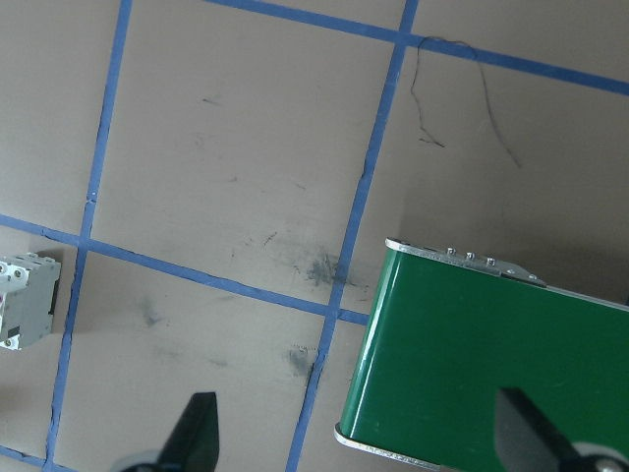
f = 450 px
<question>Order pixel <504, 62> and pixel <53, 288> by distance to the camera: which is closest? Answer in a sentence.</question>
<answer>Of pixel <53, 288> and pixel <504, 62>, the one nearer the lens is pixel <504, 62>.</answer>
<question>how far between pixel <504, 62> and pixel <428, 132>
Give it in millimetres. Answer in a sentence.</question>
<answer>A straight line from pixel <504, 62> to pixel <428, 132> would be 81 mm long.</answer>
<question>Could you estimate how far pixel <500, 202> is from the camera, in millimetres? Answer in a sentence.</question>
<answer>The photo places pixel <500, 202> at a depth of 384 mm.</answer>
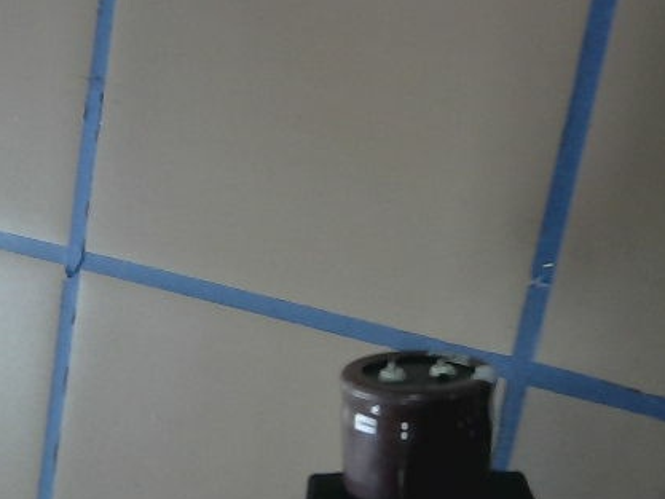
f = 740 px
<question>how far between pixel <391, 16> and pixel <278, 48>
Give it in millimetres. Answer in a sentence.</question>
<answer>A straight line from pixel <391, 16> to pixel <278, 48> would be 56 mm long.</answer>
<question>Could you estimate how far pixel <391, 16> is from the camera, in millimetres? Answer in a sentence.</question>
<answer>The photo places pixel <391, 16> at a depth of 326 mm.</answer>
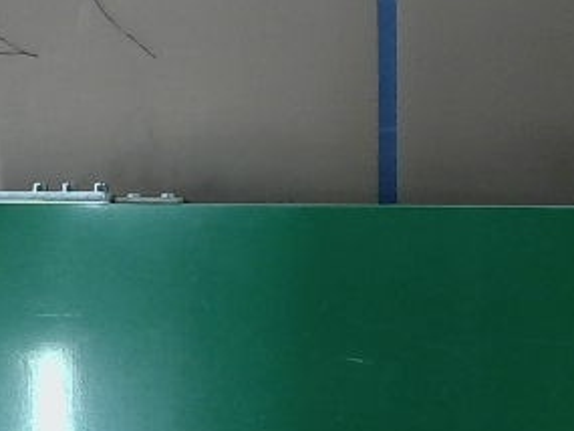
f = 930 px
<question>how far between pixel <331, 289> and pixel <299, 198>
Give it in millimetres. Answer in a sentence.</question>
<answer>A straight line from pixel <331, 289> to pixel <299, 198> would be 86 mm long.</answer>
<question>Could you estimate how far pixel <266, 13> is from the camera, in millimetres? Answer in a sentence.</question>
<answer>The photo places pixel <266, 13> at a depth of 500 mm.</answer>
